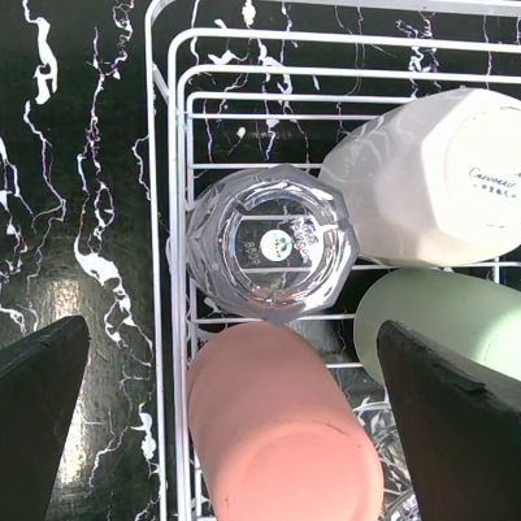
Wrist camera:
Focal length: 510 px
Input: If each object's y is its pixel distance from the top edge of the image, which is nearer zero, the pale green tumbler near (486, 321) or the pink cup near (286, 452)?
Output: the pale green tumbler
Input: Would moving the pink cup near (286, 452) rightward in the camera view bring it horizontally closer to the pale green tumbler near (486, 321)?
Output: yes
